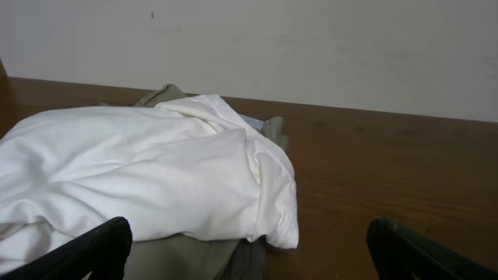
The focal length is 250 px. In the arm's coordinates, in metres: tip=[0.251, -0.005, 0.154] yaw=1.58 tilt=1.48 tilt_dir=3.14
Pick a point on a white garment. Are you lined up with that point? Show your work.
White garment: at (170, 166)
Where the gripper would land if lowered straight down: below the picture
Gap right in the picture ≈ -0.061 m
Gap up in the picture ≈ 0.107 m
Picture right, in the arm's axes = (cos(yaw), sin(yaw)) = (cos(1.58), sin(1.58)) = (-0.009, 1.000)
Picture up, in the arm's axes = (-sin(yaw), cos(yaw)) = (-1.000, -0.009)
Move = gap right · picture right + gap up · picture up = -0.061 · (-0.009, 1.000) + 0.107 · (-1.000, -0.009) = (-0.106, -0.062) m
Goal = tip + move = (0.251, -0.005) + (-0.106, -0.062) = (0.145, -0.067) m
Length of the move = √((-0.106)² + (-0.062)²) = 0.123 m
Lined up (within 0.02 m)? 0.123 ≥ 0.02, so no
